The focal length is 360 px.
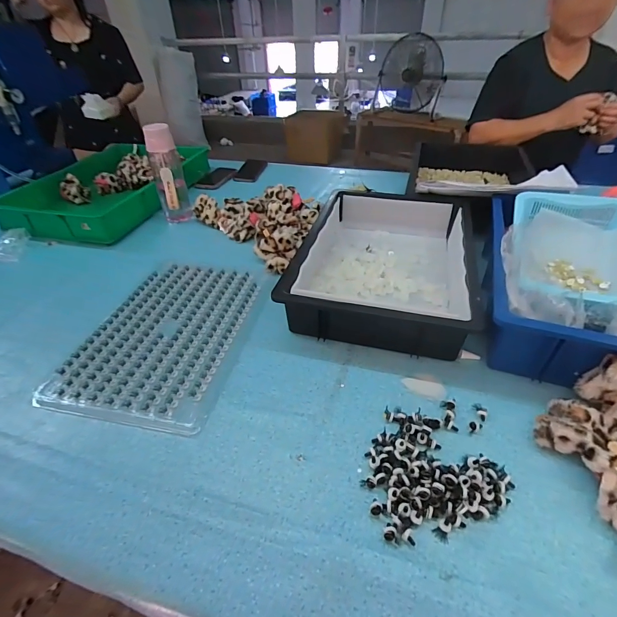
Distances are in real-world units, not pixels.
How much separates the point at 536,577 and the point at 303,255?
0.508m

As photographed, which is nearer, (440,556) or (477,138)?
(440,556)

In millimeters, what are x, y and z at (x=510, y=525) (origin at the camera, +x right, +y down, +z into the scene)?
(213, 228, 376)

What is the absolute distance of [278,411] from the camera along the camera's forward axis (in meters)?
0.494

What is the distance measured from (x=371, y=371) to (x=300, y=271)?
20.1 cm

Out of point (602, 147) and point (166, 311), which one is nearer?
point (166, 311)

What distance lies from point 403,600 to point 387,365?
29.1 cm

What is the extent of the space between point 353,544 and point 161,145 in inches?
35.47

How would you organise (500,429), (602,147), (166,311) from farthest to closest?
(602,147), (166,311), (500,429)

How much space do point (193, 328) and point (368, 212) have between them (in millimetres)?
486

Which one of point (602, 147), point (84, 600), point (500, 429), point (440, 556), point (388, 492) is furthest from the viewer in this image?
point (602, 147)

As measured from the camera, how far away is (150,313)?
0.662 metres

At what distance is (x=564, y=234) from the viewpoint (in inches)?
27.94

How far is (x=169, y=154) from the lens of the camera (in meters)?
0.883

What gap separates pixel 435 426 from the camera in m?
0.463

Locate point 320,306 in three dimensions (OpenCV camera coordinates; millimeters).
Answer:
(19, -3, 546)

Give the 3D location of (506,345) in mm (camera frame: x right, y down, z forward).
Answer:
(286, 54, 515)

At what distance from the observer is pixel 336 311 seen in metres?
0.546

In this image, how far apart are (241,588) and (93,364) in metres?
0.402

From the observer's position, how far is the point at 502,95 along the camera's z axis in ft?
3.961

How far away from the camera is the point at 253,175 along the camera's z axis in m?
1.195

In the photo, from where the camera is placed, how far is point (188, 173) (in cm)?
105.8

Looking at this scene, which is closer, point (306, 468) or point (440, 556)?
point (440, 556)
